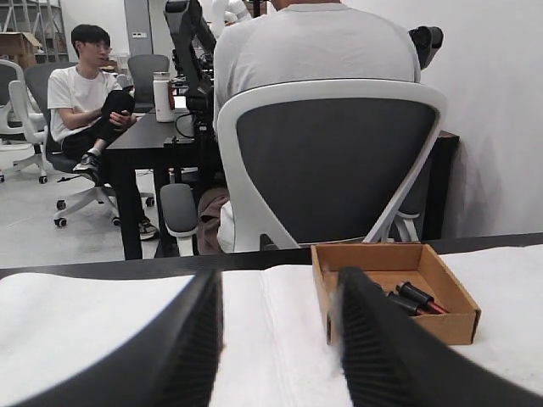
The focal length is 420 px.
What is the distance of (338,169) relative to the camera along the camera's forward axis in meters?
0.753

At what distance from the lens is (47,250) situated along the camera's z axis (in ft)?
7.386

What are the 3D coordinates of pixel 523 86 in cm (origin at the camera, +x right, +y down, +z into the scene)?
(68.7, -27.0, 116.1)

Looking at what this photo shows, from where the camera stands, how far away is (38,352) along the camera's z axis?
42.1 cm

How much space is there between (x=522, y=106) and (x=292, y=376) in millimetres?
1105

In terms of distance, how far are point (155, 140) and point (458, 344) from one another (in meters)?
1.171

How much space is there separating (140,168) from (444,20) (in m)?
1.166

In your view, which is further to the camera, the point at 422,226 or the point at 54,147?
the point at 54,147

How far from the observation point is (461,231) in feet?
5.014

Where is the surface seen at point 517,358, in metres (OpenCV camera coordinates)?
(0.237, 0.168, 0.410)

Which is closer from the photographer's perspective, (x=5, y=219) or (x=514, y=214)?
(x=514, y=214)

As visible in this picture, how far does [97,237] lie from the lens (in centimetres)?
239.5

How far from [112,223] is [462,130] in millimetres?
2040

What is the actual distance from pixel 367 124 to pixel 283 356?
0.433 m

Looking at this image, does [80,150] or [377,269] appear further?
[80,150]

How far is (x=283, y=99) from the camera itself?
66.4 centimetres

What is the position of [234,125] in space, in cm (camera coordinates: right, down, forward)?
(-6.2, -9.9, 68.4)

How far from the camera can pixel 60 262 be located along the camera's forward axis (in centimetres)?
212.9

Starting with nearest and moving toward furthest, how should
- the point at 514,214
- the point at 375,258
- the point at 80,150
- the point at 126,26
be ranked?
the point at 375,258 < the point at 514,214 < the point at 80,150 < the point at 126,26

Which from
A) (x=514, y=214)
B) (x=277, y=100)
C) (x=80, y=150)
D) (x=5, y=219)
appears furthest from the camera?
(x=5, y=219)

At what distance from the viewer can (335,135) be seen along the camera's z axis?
2.332 ft

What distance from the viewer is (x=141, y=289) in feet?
1.734

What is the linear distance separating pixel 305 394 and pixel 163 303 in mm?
209
